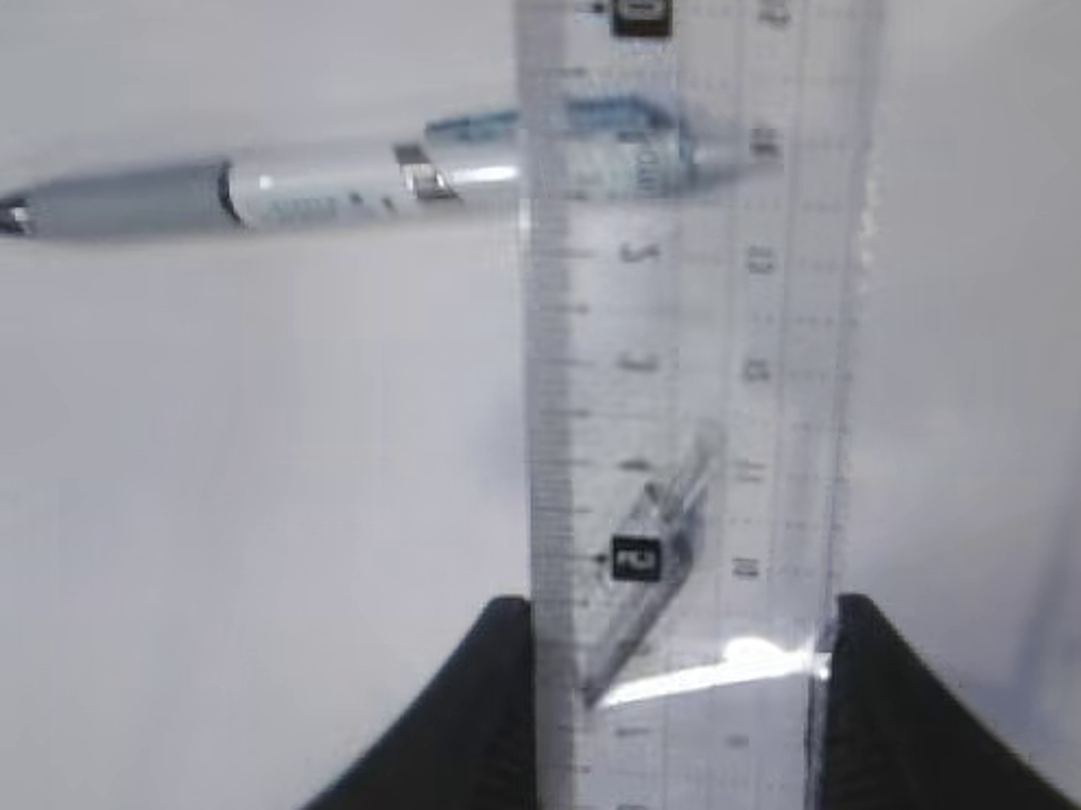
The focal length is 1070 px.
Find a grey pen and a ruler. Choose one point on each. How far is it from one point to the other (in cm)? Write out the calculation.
Grey pen: pixel (627, 149), depth ≈ 9.4 cm
Ruler: pixel (691, 313), depth ≈ 10.0 cm
Offset in the image plane ≈ 1.5 cm
Depth offset = 10.0 − 9.4 = 0.6 cm
Distance = √(offset in the image plane² + depth offset²) = √(1.5² + 0.6²) = 1.6 cm
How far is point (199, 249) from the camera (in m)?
0.207
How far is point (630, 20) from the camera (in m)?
0.089
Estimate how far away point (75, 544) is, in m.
0.218
